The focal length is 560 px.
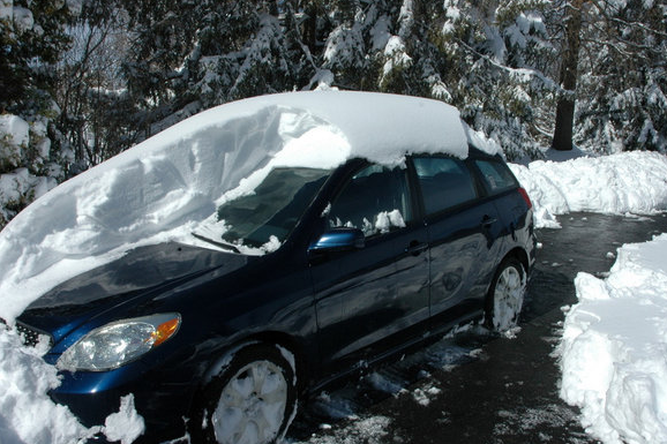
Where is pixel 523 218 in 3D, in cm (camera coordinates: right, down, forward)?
(173, -3, 500)

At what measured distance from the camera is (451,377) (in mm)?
3989

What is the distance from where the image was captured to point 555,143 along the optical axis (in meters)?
23.6

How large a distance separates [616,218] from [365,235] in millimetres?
8538

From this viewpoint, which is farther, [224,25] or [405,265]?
[224,25]

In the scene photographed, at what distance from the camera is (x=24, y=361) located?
8.81 ft

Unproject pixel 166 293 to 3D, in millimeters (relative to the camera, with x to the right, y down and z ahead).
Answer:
(-836, 360, 2827)

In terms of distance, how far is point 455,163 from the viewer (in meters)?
4.45

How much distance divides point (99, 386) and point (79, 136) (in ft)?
34.1

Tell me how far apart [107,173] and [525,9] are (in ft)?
31.6

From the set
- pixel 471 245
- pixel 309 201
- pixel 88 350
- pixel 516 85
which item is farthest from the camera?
pixel 516 85

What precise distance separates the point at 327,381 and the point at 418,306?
2.90 ft

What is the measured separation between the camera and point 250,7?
44.3ft

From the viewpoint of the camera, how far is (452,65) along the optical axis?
1348cm

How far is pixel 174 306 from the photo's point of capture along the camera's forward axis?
2748 millimetres

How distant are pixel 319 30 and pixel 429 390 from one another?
13.0 metres

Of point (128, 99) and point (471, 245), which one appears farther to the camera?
point (128, 99)

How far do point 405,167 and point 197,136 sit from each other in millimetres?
1695

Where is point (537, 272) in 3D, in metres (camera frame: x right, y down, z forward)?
(2.51, 0.63, 6.74)

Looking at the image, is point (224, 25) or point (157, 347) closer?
point (157, 347)

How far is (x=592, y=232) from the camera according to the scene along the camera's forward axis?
29.7 feet

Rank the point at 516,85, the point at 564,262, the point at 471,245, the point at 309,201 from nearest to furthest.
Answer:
1. the point at 309,201
2. the point at 471,245
3. the point at 564,262
4. the point at 516,85

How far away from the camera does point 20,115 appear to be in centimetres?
801
